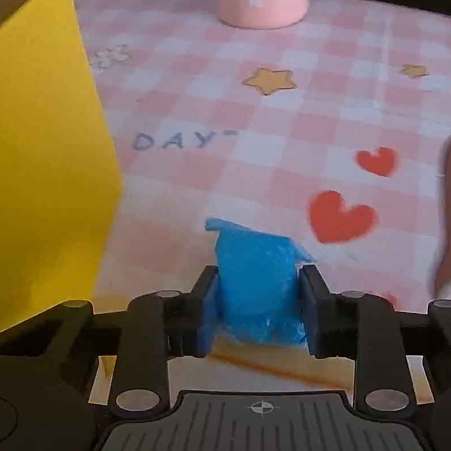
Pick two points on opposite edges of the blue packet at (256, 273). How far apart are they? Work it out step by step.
Physical span ≈ 3.8 cm
Endpoints: (251, 342), (260, 232)
Apparent span = √((260 − 251)² + (342 − 232)²) = 110 px
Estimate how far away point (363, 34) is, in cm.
34.3
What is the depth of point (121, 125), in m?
0.260
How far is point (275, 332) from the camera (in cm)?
13.0
